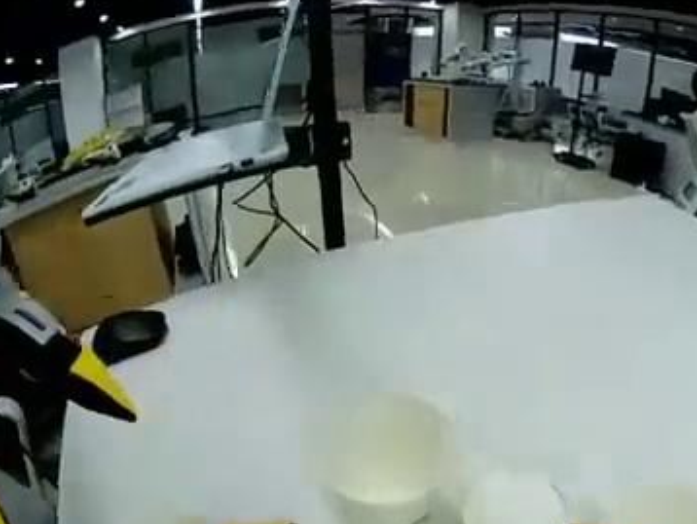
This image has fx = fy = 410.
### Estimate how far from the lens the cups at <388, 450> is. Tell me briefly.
The cups at <388, 450> lies at roughly 7.6 in from the camera.

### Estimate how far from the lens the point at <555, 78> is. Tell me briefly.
The point at <555, 78> lies at roughly 180.7 in from the camera.

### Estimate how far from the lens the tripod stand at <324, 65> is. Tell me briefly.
The tripod stand at <324, 65> lies at roughly 21.8 in from the camera.

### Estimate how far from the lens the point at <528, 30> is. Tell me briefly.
The point at <528, 30> lies at roughly 187.5 in from the camera.

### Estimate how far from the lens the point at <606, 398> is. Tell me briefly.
The point at <606, 398> lies at roughly 11.7 in from the camera.

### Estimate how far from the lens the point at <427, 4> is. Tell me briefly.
The point at <427, 4> lies at roughly 201.7 in from the camera.

